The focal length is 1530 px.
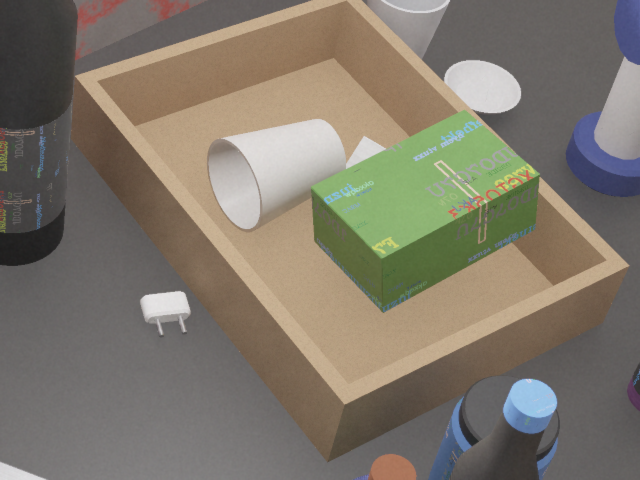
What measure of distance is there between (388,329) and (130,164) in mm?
258

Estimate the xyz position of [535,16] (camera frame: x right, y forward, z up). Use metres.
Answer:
(0.228, 1.618, 0.236)

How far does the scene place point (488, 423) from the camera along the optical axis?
1099 millimetres

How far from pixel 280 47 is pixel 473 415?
1.598 ft

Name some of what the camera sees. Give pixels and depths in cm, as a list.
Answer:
- plug (165, 309): 124.3 cm
- cup (273, 169): 128.3 cm

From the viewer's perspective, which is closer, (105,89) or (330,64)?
(105,89)

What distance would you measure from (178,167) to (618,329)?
16.28 inches

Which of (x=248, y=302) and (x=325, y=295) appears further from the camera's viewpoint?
(x=325, y=295)

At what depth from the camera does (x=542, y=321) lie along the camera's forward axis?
124.9cm

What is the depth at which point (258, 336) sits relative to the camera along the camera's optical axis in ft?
3.960

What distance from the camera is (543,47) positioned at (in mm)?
1584

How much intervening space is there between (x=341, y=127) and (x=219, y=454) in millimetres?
395

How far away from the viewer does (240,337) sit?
1.234m

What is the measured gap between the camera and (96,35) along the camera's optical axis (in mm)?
1854

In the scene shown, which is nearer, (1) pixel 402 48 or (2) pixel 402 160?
(2) pixel 402 160

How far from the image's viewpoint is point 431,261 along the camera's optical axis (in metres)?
1.232

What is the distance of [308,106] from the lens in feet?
4.779

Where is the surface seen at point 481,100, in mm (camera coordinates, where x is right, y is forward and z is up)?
(159, 1504, 137)
